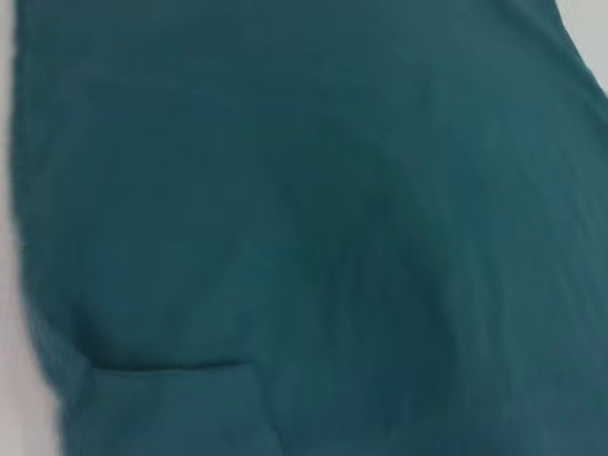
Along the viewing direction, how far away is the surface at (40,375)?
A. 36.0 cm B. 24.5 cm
B.
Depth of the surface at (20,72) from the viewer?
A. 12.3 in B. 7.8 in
A.
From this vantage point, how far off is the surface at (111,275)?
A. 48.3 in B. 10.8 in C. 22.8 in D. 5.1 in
B.
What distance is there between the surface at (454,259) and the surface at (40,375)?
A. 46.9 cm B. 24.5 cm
B.
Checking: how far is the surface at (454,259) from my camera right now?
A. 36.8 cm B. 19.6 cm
A.
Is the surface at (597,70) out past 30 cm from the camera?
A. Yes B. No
A.
